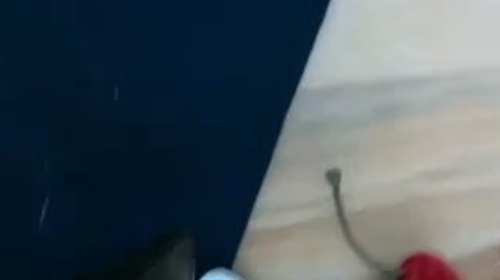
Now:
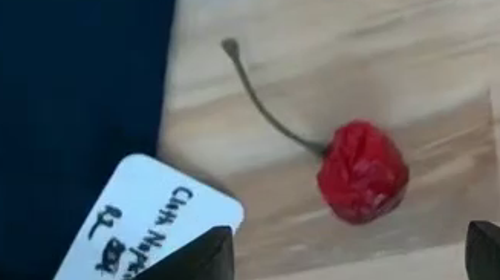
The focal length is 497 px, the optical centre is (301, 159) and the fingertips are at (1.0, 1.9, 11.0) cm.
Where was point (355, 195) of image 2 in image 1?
out of view
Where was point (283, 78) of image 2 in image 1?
[365, 208]
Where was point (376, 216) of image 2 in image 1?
out of view
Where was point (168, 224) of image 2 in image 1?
out of view
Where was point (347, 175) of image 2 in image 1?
out of view
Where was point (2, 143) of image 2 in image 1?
[77, 249]
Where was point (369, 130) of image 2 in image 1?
[436, 260]
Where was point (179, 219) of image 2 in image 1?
out of view
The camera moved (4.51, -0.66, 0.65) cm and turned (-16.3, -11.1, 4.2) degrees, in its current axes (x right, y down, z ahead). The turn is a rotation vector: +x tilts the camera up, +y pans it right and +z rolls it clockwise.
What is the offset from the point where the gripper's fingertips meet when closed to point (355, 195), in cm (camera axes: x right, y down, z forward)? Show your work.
Same point in image 1: out of view, so can't triangulate
Depth ≈ 11.3 cm
Right of the camera = (x - centre x) × depth / focal length = (355 - 301) × 11.3 / 497 = 1.2 cm
Down from the camera = (y - centre y) × depth / focal length = (195 - 159) × 11.3 / 497 = 0.8 cm
Offset = (right, down, depth) - fingertips = (1.2, 0.8, 11.3) - (1.0, 1.9, 11.0) = (0.2, -1.1, 0.3) cm
Is that point where the fingertips would close? maybe
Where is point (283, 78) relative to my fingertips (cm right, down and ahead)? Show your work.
Same point in image 1: (365, 208)
Lens distortion: small
With the camera's turn undone = (365, 208) rotated by (16.3, 11.1, -4.2) degrees = (467, 55)
Shift in x = 467 - 283 = 184 px
Pixels from centre = 467 - 301 = 166 px
Depth = (focal length × move right - pixels from centre × move ahead) / shift = (497 × 4.51 - 166 × 0.65) / 184 = (2241.47 - 107.9) / 184 = 2133.57 / 184 = 11.6 cm
Right of the camera = (x - centre x) × depth / focal length = (283 - 301) × 11.6 / 497 = -0.4 cm
Down from the camera = (y - centre y) × depth / focal length = (78 - 159) × 11.6 / 497 = -1.9 cm
Offset = (right, down, depth) - fingertips = (-0.4, -1.9, 11.6) - (1.0, 1.9, 11.0) = (-1.4, -3.8, 0.6) cm
Is that point where the fingertips would close? no
